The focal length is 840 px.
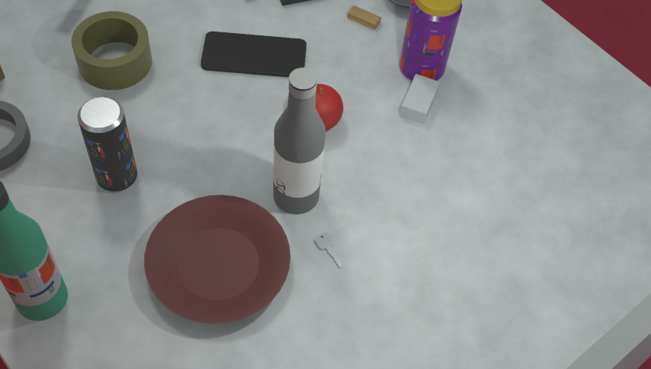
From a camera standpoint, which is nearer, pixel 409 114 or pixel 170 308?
pixel 170 308

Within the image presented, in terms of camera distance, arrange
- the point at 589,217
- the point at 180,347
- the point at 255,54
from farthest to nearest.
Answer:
1. the point at 255,54
2. the point at 589,217
3. the point at 180,347

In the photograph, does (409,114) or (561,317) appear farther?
(409,114)

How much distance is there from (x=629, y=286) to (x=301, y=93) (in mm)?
486

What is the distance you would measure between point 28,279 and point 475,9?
0.78 meters

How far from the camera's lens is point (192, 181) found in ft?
3.58

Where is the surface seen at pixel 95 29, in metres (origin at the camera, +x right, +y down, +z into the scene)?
(-0.323, -0.217, 1.179)

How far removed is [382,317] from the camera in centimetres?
100.3

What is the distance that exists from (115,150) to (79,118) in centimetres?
5.8

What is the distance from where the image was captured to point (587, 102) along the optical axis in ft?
3.96

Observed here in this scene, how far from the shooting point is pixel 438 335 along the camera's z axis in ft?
3.26

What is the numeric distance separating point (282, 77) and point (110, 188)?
0.30 metres

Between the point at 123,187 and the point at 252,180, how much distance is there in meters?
0.17

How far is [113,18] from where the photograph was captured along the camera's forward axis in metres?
1.18

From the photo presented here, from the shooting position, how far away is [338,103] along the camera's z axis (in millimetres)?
1116

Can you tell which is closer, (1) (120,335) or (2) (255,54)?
(1) (120,335)

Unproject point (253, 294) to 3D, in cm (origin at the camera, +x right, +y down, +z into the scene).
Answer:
(-8.5, 13.0, 99.9)

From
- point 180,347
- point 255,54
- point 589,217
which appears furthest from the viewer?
point 255,54

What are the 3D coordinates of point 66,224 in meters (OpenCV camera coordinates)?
(-0.323, 0.050, 1.046)

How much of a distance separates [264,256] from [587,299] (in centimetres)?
40.1

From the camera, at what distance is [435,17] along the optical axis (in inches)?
43.15

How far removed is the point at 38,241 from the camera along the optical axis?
87.1 cm

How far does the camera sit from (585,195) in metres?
1.12
